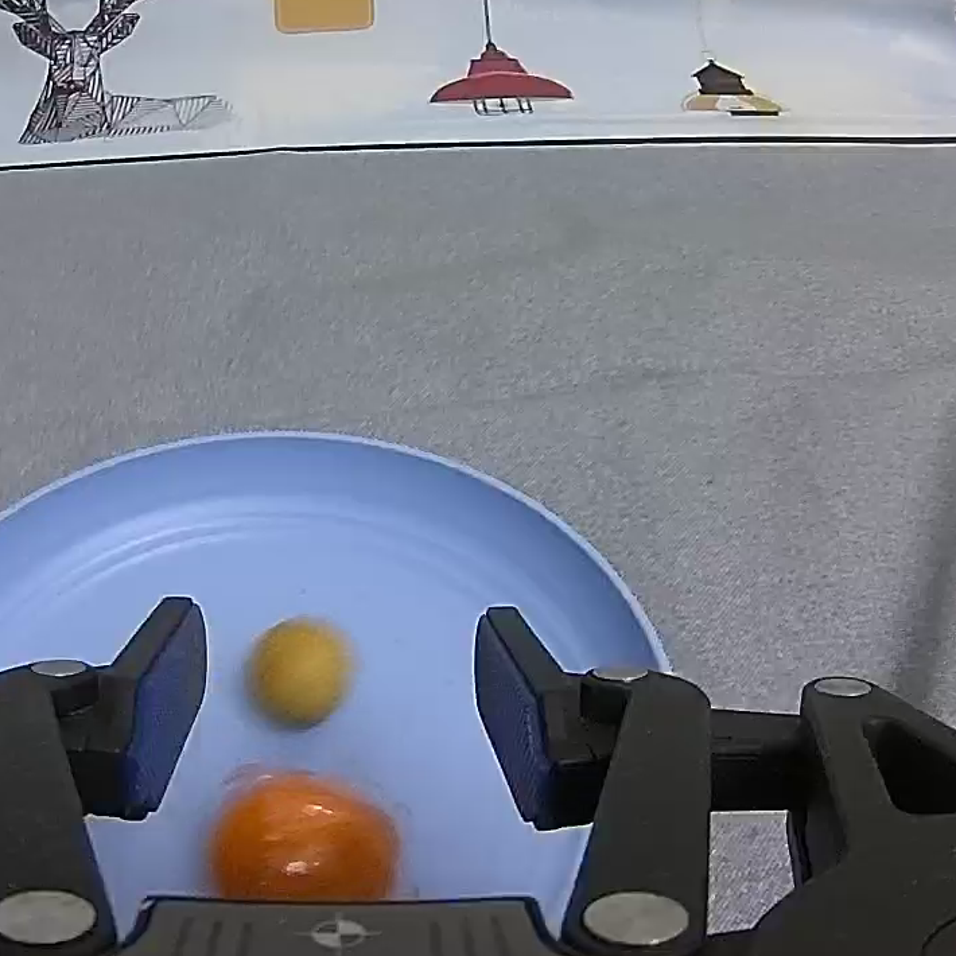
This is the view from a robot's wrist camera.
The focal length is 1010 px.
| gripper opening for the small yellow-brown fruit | 26 millimeters |
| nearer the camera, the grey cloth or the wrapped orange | the wrapped orange |
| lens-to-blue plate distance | 255 millimeters |
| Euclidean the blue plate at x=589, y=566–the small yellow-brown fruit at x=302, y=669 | 79 millimeters |
